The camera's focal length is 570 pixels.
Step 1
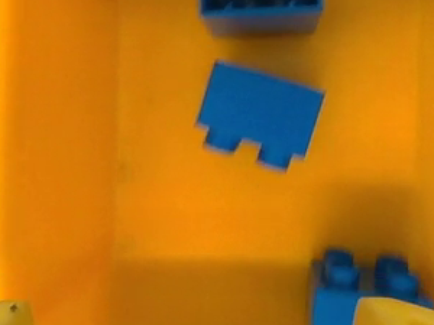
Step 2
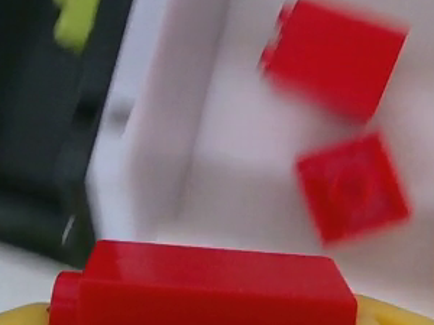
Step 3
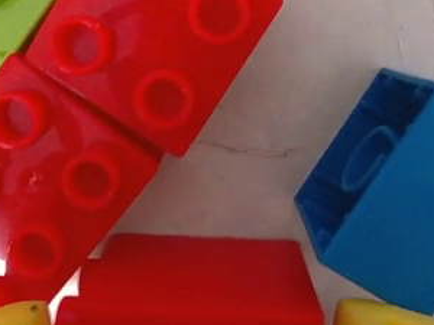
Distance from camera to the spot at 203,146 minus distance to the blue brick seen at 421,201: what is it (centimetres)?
3.0 cm
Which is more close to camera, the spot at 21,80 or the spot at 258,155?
the spot at 21,80
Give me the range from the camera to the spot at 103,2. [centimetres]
8.9 cm
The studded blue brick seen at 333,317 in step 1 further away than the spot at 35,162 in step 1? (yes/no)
yes
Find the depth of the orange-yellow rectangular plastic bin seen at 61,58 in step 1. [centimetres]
14.3 cm
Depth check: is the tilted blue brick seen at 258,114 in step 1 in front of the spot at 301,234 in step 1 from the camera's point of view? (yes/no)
yes
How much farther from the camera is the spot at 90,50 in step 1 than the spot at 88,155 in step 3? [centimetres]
7.1 cm
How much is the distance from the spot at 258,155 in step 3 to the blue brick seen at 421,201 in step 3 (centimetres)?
3.8 cm
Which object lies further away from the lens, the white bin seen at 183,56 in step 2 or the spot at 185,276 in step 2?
the white bin seen at 183,56 in step 2
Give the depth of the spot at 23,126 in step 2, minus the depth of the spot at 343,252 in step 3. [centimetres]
15.6 cm
